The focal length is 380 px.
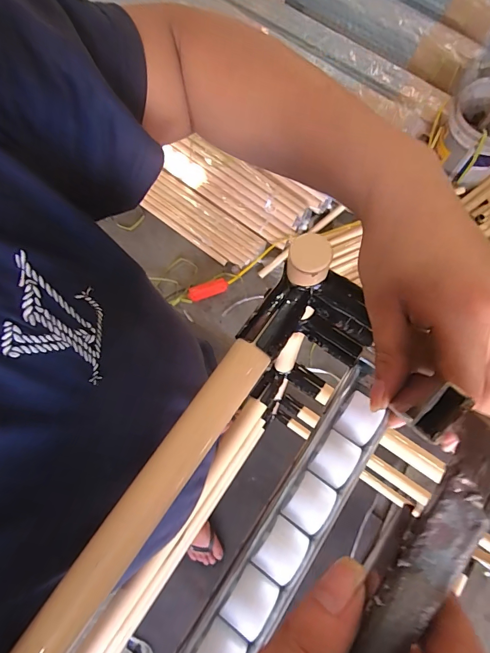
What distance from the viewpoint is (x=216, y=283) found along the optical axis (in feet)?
5.120

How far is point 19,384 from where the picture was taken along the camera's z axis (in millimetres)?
210

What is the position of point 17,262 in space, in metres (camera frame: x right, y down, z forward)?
(-0.130, -0.037, 0.215)

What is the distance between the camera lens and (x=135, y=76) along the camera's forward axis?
0.280m

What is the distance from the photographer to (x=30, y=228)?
22.5 cm

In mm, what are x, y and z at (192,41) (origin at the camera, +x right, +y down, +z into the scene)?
(-42, -227, 299)

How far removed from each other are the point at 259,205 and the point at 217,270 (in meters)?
0.336

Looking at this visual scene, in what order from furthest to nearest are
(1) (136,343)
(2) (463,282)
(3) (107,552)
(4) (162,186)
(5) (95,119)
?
(4) (162,186), (1) (136,343), (5) (95,119), (3) (107,552), (2) (463,282)

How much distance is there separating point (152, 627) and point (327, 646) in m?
1.420

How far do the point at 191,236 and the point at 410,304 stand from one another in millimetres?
1601

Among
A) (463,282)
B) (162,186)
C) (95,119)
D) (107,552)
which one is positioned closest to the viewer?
(463,282)

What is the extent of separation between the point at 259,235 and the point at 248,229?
0.063 m

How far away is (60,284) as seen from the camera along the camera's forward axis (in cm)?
23.8

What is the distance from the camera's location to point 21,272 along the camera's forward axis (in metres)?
0.216

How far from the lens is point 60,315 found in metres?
0.235

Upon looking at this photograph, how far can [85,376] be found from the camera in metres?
0.251

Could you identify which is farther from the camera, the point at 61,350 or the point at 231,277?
the point at 231,277

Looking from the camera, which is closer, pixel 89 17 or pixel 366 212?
pixel 366 212

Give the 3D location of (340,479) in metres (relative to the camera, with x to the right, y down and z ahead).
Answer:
(0.067, 0.108, 0.265)

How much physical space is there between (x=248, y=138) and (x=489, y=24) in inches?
93.82

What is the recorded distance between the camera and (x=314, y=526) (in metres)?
0.251

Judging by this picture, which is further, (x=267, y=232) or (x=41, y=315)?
(x=267, y=232)

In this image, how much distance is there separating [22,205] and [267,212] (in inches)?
57.89
